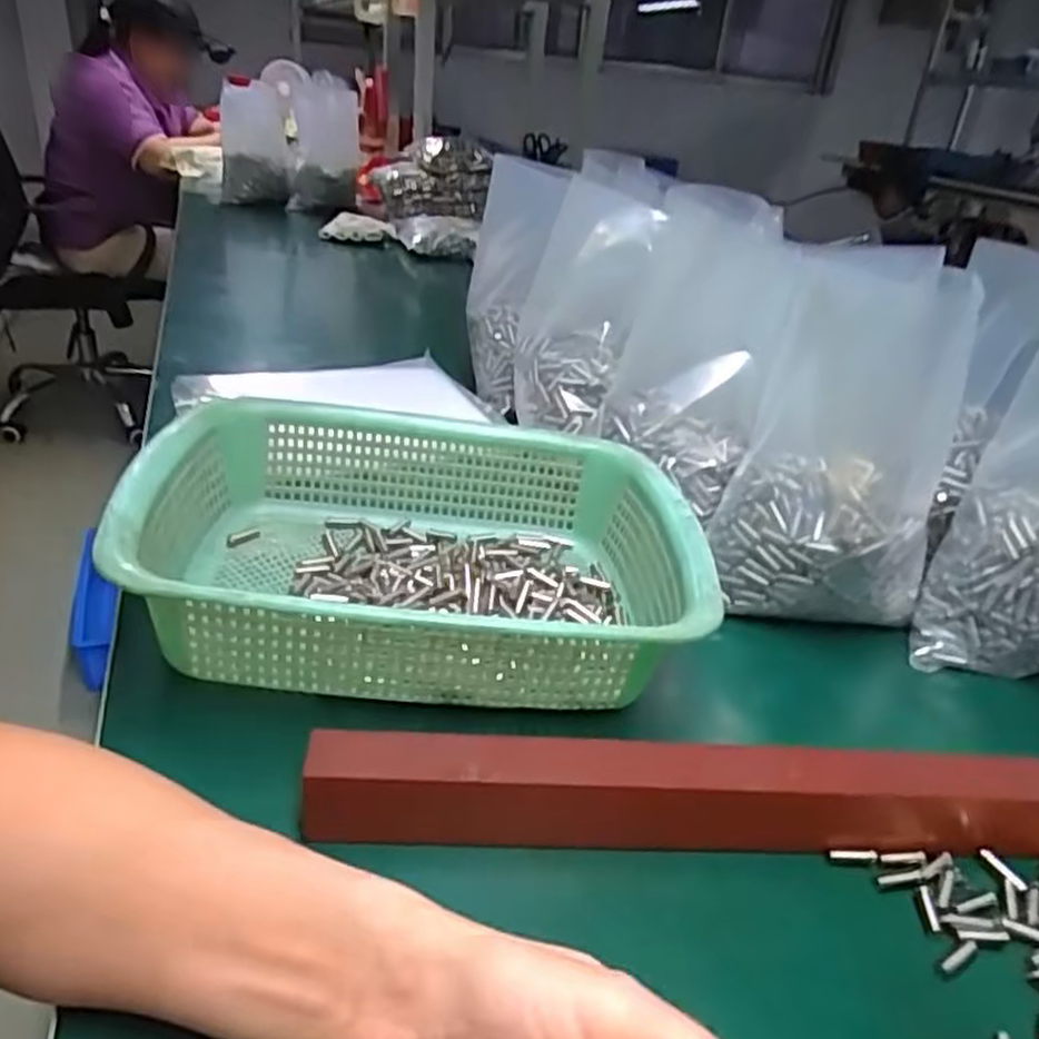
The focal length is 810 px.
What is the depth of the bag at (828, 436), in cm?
51.8
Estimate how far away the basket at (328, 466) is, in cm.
46.1
